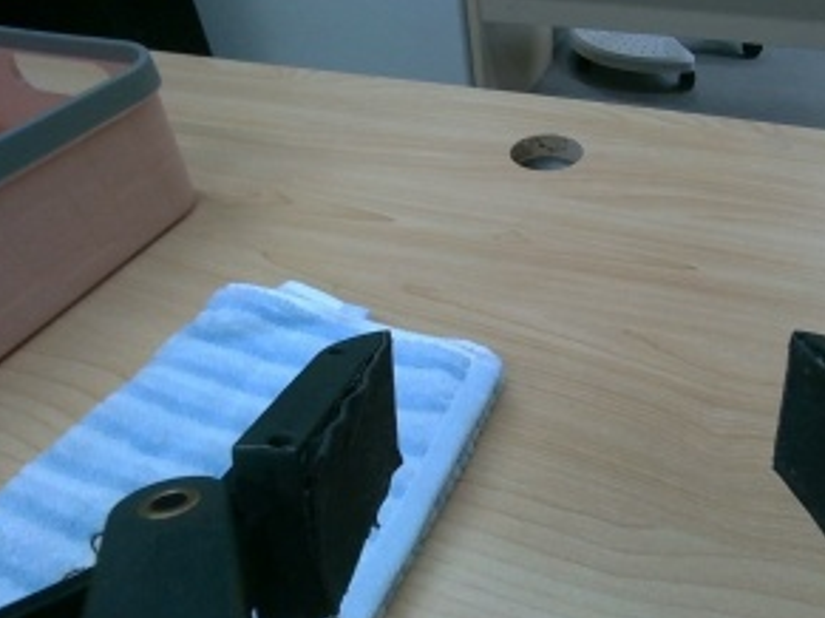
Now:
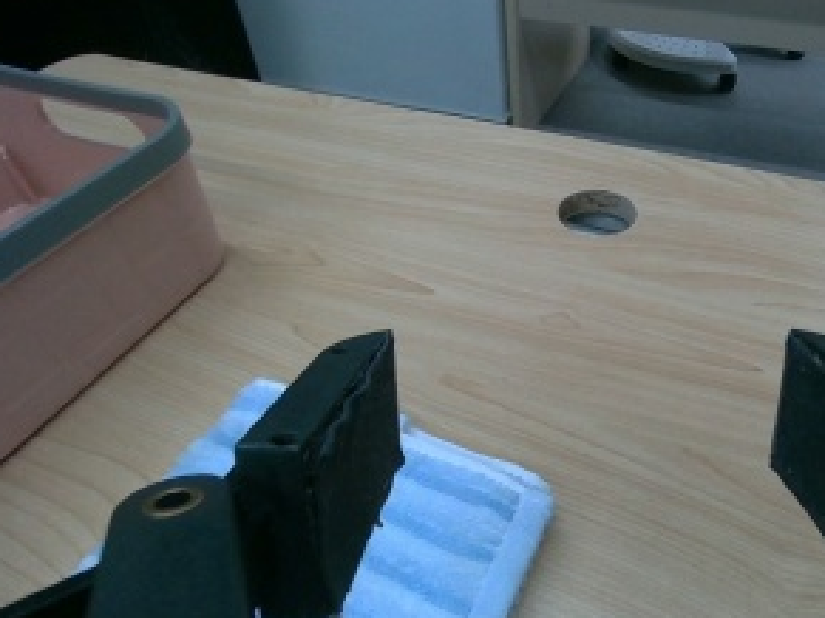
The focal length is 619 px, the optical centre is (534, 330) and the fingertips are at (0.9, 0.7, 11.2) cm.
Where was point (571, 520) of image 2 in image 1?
[520, 389]
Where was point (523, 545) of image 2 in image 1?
[474, 399]
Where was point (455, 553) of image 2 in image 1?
[414, 409]
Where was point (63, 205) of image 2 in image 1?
[38, 126]
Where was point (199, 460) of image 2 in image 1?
[175, 352]
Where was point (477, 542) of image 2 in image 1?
[433, 397]
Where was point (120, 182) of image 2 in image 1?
[94, 110]
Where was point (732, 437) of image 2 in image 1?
[669, 320]
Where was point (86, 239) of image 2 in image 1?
[63, 161]
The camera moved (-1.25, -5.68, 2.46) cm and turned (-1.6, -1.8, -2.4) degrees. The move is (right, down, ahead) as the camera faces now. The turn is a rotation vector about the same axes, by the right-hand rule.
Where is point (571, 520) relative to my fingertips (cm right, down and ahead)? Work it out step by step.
In image 1: (520, 389)
Lens distortion: small
Without the rotation = (520, 389) rotated by (1.6, 1.8, 2.4) degrees = (537, 371)
Parallax in y = 371 - 520 = -149 px
Pixels from centre = 371 - 330 = 41 px
Depth = (focal length * move down - pixels from centre * move ahead) / parallax = (619 * (-5.68) - 41 * 2.46) / (-149) = (-3515.92 - 100.86) / (-149) = -3616.78 / (-149) = 24.3 cm
Right of the camera = (x - centre x) * depth / focal length = (571 - 534) * 24.3 / 619 = 1.5 cm
Down from the camera = (y - centre y) * depth / focal length = (520 - 330) * 24.3 / 619 = 7.5 cm
Offset = (right, down, depth) - fingertips = (1.5, 7.5, 24.3) - (0.9, 0.7, 11.2) = (0.6, 6.8, 13.1) cm
Between the fingers? no
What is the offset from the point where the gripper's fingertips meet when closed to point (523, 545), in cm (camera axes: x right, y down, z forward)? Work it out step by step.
In image 1: (474, 399)
Lens distortion: small
Without the rotation = (474, 399) rotated by (1.6, 1.8, 2.4) degrees = (491, 379)
Parallax in y = 379 - 545 = -166 px
Pixels from centre = 379 - 330 = 49 px
Depth = (focal length * move down - pixels from centre * move ahead) / parallax = (619 * (-5.68) - 49 * 2.46) / (-166) = (-3515.92 - 120.54) / (-166) = -3636.46 / (-166) = 21.9 cm
Right of the camera = (x - centre x) * depth / focal length = (523 - 534) * 21.9 / 619 = -0.4 cm
Down from the camera = (y - centre y) * depth / focal length = (545 - 330) * 21.9 / 619 = 7.6 cm
Offset = (right, down, depth) - fingertips = (-0.4, 7.6, 21.9) - (0.9, 0.7, 11.2) = (-1.3, 6.9, 10.7) cm
Between the fingers? no
